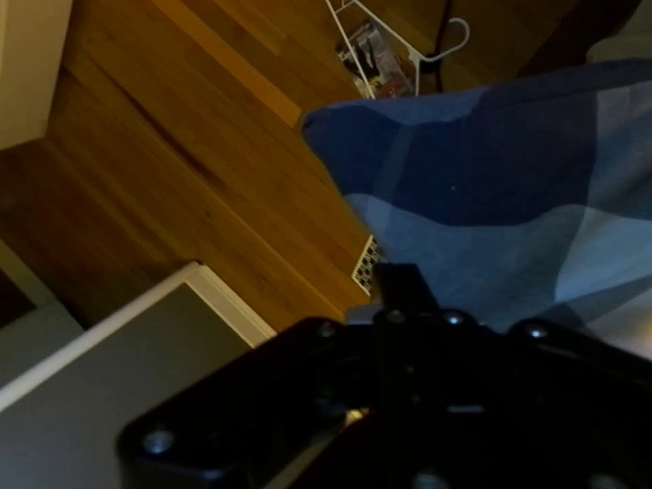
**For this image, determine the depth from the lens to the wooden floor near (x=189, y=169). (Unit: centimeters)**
158.1

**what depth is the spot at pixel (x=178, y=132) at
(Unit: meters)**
1.533

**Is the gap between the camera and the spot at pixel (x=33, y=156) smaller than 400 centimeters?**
yes

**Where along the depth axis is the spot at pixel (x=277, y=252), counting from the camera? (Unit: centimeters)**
154.2

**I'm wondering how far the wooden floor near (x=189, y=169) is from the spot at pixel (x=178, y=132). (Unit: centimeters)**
11.9

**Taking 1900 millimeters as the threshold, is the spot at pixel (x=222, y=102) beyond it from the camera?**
no

